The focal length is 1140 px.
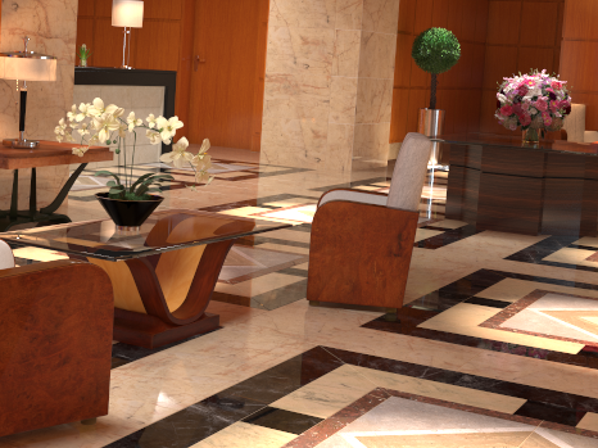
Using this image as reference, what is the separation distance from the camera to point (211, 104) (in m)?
17.3

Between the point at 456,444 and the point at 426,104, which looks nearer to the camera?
the point at 456,444

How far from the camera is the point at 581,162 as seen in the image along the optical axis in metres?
9.97

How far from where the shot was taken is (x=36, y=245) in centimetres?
477

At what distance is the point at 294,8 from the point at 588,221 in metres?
6.01

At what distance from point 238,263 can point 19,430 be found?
377cm

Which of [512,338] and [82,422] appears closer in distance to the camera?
[82,422]

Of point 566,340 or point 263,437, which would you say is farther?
point 566,340

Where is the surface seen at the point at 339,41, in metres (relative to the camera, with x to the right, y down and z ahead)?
(0.51, -2.32, 14.53)

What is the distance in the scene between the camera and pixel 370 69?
1484 centimetres

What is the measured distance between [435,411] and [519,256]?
4271 millimetres

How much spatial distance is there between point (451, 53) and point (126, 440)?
13.0m

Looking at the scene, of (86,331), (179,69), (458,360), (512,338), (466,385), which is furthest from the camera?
(179,69)

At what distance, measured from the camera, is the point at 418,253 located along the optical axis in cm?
844

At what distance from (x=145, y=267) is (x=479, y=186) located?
5.43 m

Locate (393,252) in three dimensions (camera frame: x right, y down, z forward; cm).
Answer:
(50, 15, 622)

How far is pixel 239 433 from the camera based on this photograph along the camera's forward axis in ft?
13.5

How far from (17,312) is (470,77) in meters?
17.1

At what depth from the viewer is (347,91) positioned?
47.7ft

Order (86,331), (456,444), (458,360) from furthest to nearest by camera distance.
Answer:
(458,360), (456,444), (86,331)

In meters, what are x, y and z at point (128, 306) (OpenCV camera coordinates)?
(-0.80, 0.39, 5.31)

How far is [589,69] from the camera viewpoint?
1793 cm

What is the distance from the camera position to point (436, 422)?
443cm
